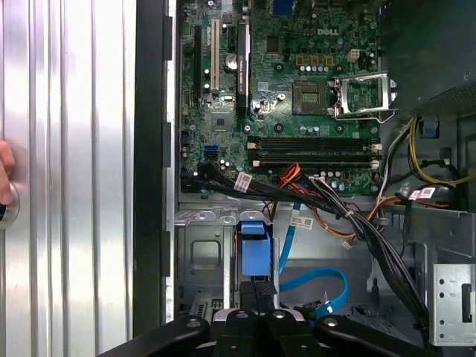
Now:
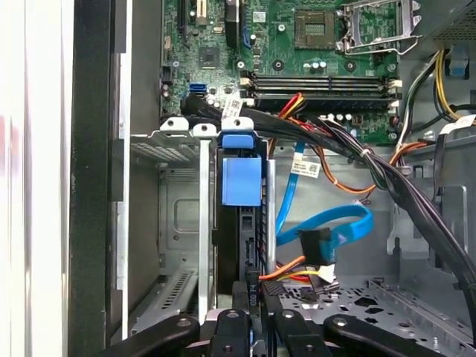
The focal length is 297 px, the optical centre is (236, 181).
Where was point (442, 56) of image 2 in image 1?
[415, 123]
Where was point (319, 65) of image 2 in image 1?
[313, 129]
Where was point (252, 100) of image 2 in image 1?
[257, 161]
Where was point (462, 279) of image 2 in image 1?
[419, 322]
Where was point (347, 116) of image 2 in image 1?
[337, 173]
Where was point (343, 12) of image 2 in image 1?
[333, 83]
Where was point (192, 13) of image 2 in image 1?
[206, 85]
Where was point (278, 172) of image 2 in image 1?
[278, 217]
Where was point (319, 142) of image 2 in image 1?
[312, 204]
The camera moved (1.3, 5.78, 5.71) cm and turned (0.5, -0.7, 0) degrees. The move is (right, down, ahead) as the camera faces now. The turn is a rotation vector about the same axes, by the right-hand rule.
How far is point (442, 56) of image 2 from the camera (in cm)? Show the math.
Match in image 1: (415, 123)
Lens distortion: small
Corrected for the turn = (415, 123) rotated by (-0.5, 0.7, 0) degrees = (420, 125)
Shift in y = 125 - 56 = 69 px
Pixels from centre = 125 - 181 = -56 px
Depth = (focal length * move down - pixels from centre * move ahead) / shift = (297 * 5.78 - (-56) * 5.71) / 69 = (1716.66 - (-319.76)) / 69 = 2036.42 / 69 = 29.5 cm
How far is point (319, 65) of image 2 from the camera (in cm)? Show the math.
Match in image 1: (313, 129)
Lens distortion: small
Corrected for the turn = (313, 129) rotated by (-0.5, 0.7, 0) degrees = (317, 132)
Shift in y = 132 - 65 = 67 px
Pixels from centre = 132 - 181 = -49 px
Depth = (focal length * move down - pixels from centre * move ahead) / shift = (297 * 5.78 - (-49) * 5.71) / 67 = (1716.66 - (-279.79)) / 67 = 1996.45 / 67 = 29.8 cm
